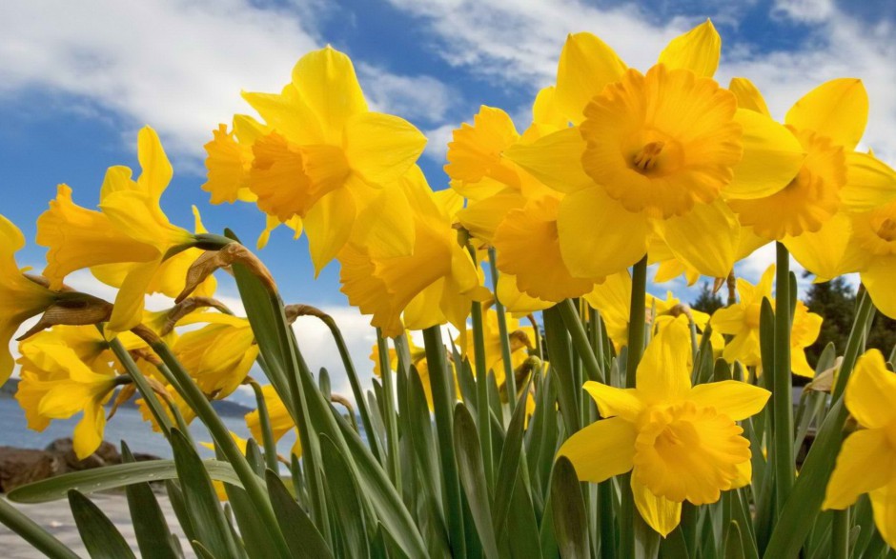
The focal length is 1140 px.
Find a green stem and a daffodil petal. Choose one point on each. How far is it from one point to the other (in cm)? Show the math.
Green stem: pixel (782, 382), depth ≈ 45.6 cm
Daffodil petal: pixel (330, 89), depth ≈ 43.0 cm
Gap across the image ≈ 21.1 cm
Depth gap = 45.6 − 43.0 = 2.6 cm
Distance = √(gap across the image² + depth gap²) = √(21.1² + 2.6²) = 21.3 cm
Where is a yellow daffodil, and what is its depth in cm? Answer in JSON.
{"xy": [654, 158], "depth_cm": 38.9}
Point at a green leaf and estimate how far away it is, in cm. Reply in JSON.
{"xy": [113, 479], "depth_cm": 46.8}
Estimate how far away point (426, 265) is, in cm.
44.5
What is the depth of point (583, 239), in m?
0.37
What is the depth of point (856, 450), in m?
0.40
